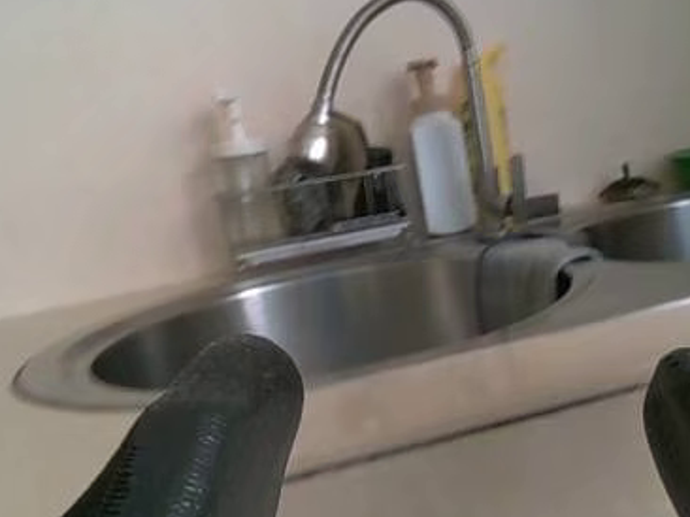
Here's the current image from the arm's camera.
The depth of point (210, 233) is 863 mm.
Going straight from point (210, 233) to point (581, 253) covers 417 mm.
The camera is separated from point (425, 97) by 845 mm.
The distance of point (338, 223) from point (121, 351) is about 279 mm.
